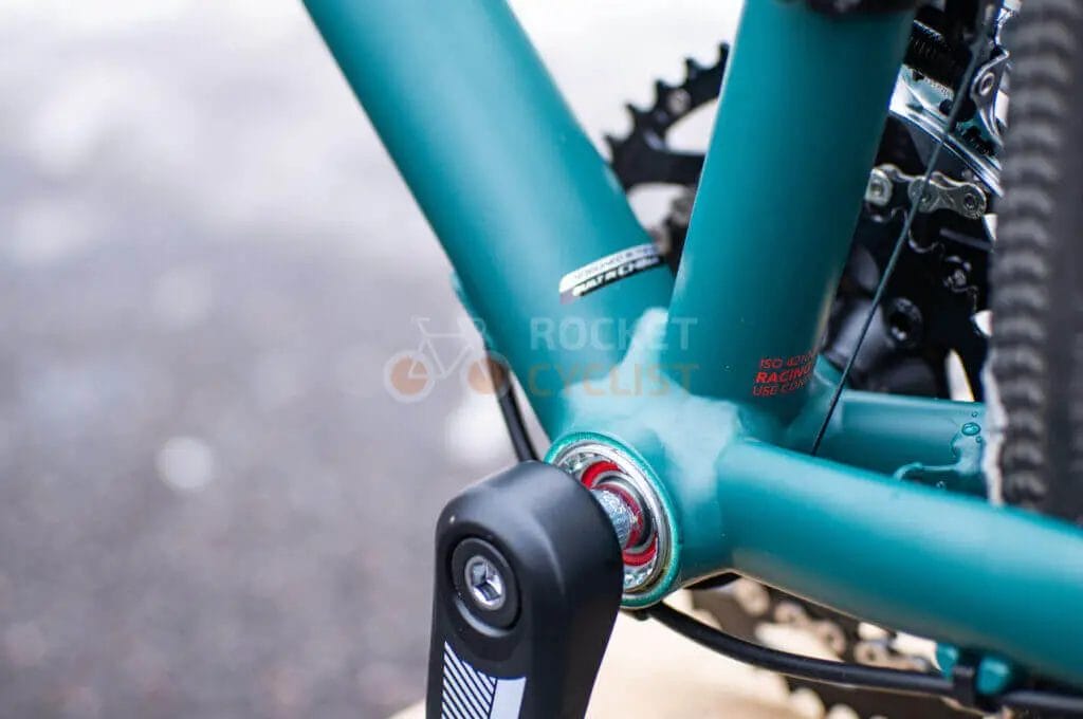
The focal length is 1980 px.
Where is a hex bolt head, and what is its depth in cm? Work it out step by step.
Pixel: (484, 584)
Endpoints: (464, 539), (505, 628)
Size in pixels = √((505 − 464)² + (628 − 539)²) = 98 px
True size ≈ 2.1 cm
Distance from the camera = focal length × true size ÷ size in pixels = 1980 × 2.1 ÷ 98 = 42.4 cm
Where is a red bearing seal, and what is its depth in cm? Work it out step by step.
Pixel: (632, 503)
Endpoints: (597, 461), (649, 560)
Size in pixels = √((649 − 597)² + (560 − 461)²) = 112 px
True size ≈ 2.6 cm
Distance from the camera = focal length × true size ÷ size in pixels = 1980 × 2.6 ÷ 112 = 46.0 cm
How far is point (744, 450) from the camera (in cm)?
44.4
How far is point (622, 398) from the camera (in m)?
0.47
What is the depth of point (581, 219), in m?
0.48
